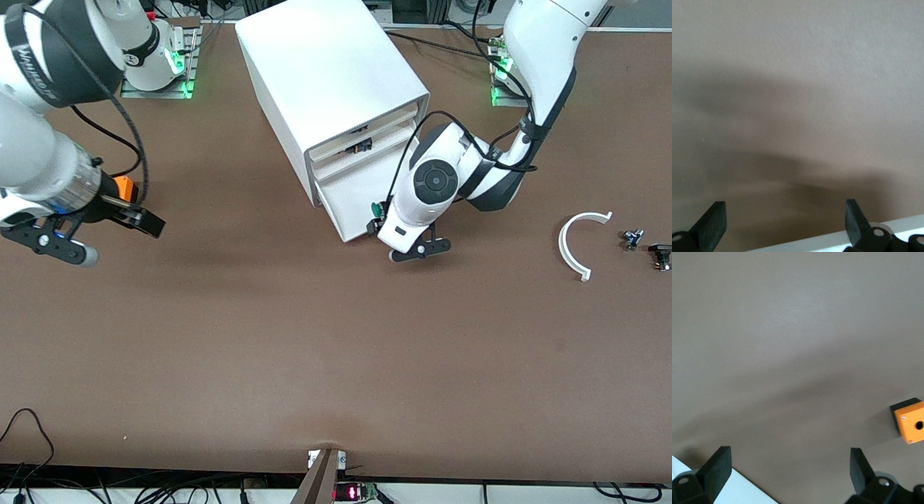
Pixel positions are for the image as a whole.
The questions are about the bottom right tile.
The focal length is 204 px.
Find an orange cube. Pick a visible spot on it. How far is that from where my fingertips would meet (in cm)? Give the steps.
Where the fingertips would meet: at (792, 452), depth ~ 16.4 cm
Orange cube: at (914, 421), depth ~ 46.1 cm
Ahead = object depth - fingertip depth = 46.1 - 16.4 = 29.7 cm
Right of the fingertips ~ 25.9 cm
Down from the fingertips ~ 3.9 cm
Total distance = sqrt(ahead**2 + right**2 + down**2) = sqrt(29.7**2 + 25.9**2 + 3.9**2) = 39.6 cm
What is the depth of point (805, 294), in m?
0.457
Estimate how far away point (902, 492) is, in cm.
10.4
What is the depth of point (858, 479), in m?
0.129
